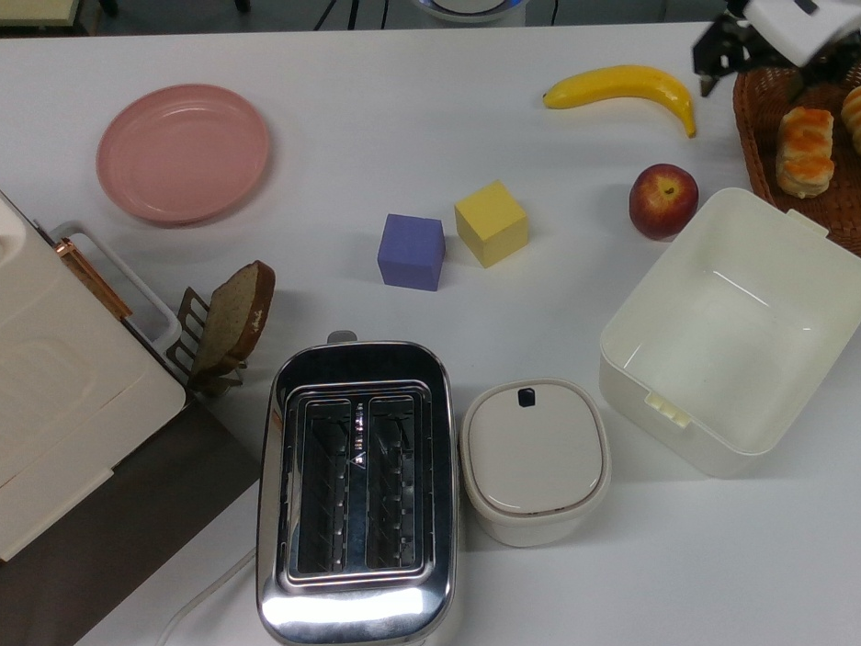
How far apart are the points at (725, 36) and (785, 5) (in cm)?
10.5
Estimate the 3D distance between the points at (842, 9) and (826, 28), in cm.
1.9
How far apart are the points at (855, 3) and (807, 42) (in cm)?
4.7
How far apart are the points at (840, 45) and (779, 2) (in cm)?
15.3
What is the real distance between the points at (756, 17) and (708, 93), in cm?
18.2
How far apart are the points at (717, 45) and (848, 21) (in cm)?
13.3
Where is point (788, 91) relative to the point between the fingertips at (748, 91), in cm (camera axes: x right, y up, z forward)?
4.3, 0.2, 0.6
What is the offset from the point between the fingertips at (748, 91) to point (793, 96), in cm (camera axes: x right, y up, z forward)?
4.4, -0.8, -0.7
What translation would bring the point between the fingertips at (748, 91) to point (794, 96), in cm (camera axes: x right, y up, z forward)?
4.5, -0.8, -0.7
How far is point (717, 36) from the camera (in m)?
0.745
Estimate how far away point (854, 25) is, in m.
0.654
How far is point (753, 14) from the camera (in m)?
0.644
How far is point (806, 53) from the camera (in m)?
0.635
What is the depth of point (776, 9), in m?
0.634
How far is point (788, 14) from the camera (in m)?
0.633
